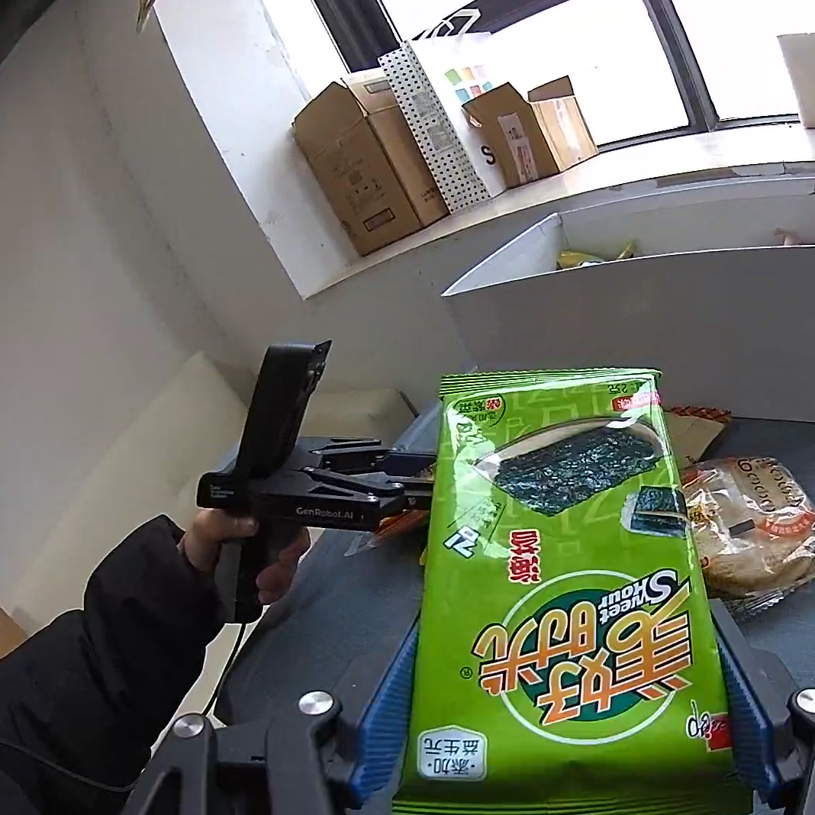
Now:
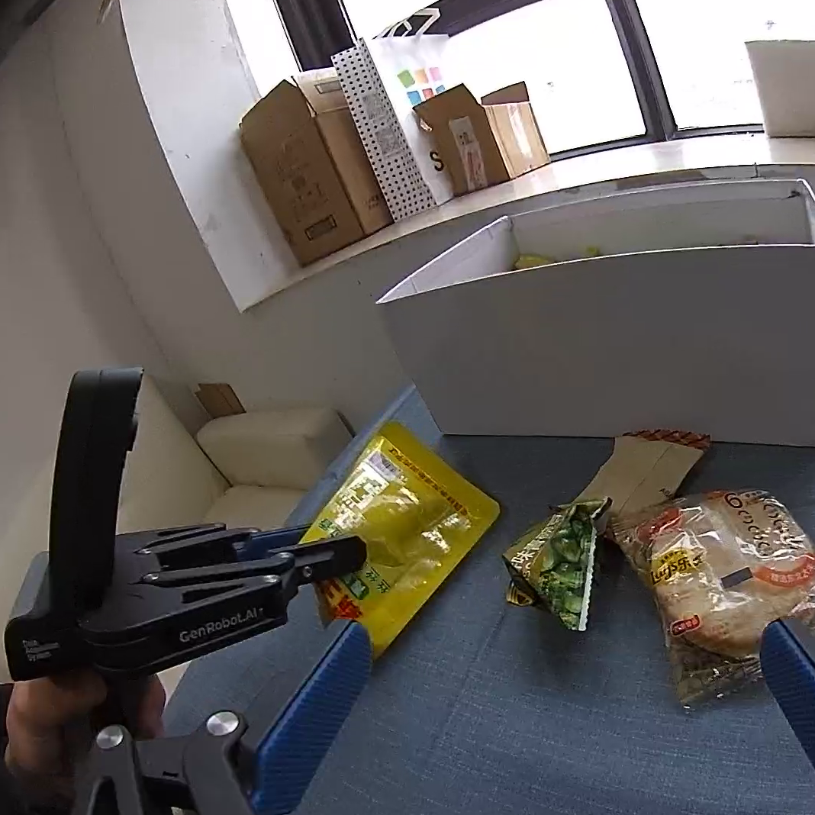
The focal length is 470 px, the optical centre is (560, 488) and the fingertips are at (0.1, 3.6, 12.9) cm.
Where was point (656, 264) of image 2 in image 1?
[680, 264]
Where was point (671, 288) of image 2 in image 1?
[694, 284]
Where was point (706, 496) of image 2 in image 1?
[722, 461]
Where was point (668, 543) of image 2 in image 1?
[687, 498]
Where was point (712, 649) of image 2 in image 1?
[717, 585]
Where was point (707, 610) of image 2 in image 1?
[715, 553]
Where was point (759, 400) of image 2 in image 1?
[774, 380]
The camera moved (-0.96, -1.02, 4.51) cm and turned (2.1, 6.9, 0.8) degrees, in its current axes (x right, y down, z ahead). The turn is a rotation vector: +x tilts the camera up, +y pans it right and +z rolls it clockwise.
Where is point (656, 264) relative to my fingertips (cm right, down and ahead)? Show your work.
In image 1: (680, 264)
Lens distortion: too large to triangulate
Estimated depth ≈ 20.4 cm
Right of the camera ≈ 4.6 cm
Down from the camera ≈ -10.7 cm
Offset = (right, down, depth) − fingertips = (4.6, -10.7, 20.4) − (0.1, 3.6, 12.9) = (4.5, -14.3, 7.5) cm
Would the fingertips close on that exact spot? no
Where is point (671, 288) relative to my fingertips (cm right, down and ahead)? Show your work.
In image 1: (694, 284)
Lens distortion: too large to triangulate
Estimated depth ≈ 21.0 cm
Right of the camera ≈ 5.4 cm
Down from the camera ≈ -9.8 cm
Offset = (right, down, depth) − fingertips = (5.4, -9.8, 21.0) − (0.1, 3.6, 12.9) = (5.3, -13.4, 8.1) cm
Would the fingertips close on that exact spot? no
